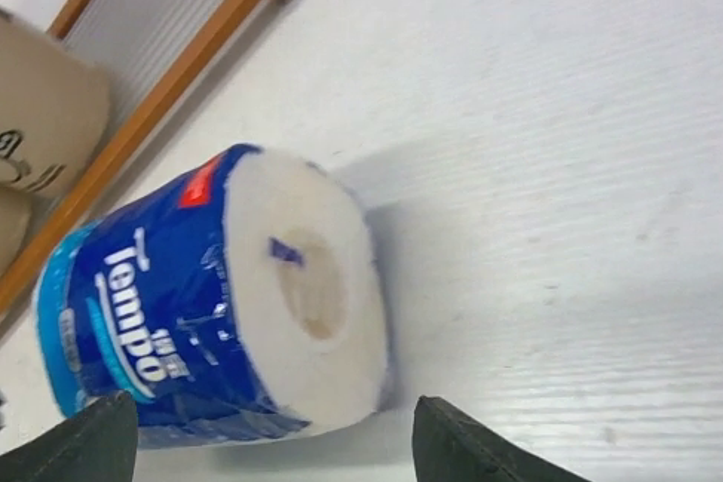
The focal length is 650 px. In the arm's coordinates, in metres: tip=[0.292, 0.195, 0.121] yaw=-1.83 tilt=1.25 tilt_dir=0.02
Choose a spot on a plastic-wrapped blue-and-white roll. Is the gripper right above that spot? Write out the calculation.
Plastic-wrapped blue-and-white roll: pixel (210, 298)
Going straight down, the gripper lands at: (484, 443)
Error right in the picture ≈ -0.044 m
Error up in the picture ≈ 0.041 m
Picture right, in the arm's axes = (cos(yaw), sin(yaw)) = (cos(-1.83), sin(-1.83)) = (-0.256, -0.967)
Picture up, in the arm's axes = (-sin(yaw), cos(yaw)) = (0.967, -0.256)
Move = error right × picture right + error up × picture up = -0.044 × (-0.256, -0.967) + 0.041 × (0.967, -0.256) = (0.051, 0.032) m
New position = tip + move = (0.292, 0.195) + (0.051, 0.032) = (0.343, 0.227) m
Length of the move = √(0.051² + 0.032²) = 0.060 m
Lined up (within 0.02 m)? 0.060 ≥ 0.02, so no
